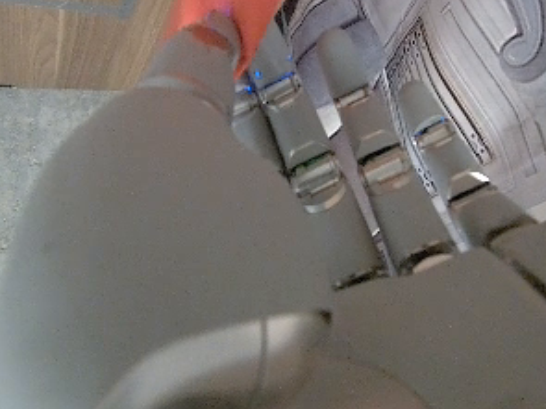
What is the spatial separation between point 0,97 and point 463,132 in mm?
765

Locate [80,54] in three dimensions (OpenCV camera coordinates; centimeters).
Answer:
(-33.3, -24.1, 71.1)

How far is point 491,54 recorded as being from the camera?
16.51 inches

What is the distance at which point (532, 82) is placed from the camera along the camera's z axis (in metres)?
0.40

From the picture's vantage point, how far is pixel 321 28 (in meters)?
0.64

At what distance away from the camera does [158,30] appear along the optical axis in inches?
27.72

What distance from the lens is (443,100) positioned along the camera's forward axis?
475 mm

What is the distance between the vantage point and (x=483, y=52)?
1.390ft

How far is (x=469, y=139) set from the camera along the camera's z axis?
46.7 centimetres

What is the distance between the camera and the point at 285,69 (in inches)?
4.98

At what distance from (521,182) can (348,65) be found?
36.3 centimetres

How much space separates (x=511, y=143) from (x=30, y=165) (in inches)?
29.36

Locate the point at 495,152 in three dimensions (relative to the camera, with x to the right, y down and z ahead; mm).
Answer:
(248, -54, 446)

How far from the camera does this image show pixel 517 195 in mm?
418

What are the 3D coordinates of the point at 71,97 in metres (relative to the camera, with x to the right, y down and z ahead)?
(-0.389, -0.193, 0.799)

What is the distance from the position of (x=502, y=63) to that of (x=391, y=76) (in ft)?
0.55
